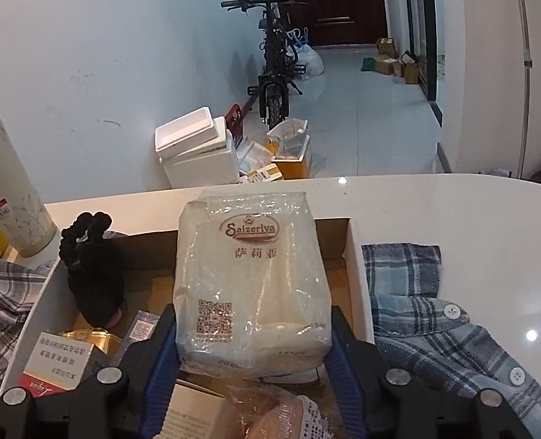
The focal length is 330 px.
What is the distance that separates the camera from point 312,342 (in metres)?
0.100

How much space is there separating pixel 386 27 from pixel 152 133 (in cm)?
311.7

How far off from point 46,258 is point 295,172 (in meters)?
1.227

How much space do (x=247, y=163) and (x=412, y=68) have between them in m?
1.721

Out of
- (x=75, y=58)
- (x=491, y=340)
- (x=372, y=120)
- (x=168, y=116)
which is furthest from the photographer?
(x=372, y=120)

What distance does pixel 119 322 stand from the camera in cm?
22.8

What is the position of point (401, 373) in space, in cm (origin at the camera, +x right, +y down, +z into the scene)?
(3.6, 4.1, 7.9)

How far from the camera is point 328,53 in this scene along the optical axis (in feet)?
10.619

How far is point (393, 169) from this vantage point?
1550 mm

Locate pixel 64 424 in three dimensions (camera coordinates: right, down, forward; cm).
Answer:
(-4.9, 4.9, 5.7)

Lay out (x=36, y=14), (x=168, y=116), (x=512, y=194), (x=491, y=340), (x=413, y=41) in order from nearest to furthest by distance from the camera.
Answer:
(x=491, y=340)
(x=512, y=194)
(x=36, y=14)
(x=168, y=116)
(x=413, y=41)

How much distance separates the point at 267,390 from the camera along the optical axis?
0.143 meters

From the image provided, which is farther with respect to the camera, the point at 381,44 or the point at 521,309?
the point at 381,44

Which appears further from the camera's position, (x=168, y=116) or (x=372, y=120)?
(x=372, y=120)

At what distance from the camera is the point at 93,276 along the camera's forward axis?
21.0 cm

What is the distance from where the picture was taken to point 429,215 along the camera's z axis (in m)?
0.274

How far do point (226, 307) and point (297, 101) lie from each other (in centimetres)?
244.1

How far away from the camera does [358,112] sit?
2071 mm

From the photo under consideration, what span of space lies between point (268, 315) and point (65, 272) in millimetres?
217

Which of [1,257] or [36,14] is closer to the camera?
[1,257]

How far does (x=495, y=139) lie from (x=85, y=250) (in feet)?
4.704

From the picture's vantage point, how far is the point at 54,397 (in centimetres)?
6.4

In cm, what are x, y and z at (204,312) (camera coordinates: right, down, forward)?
(-2.2, 3.2, 10.8)
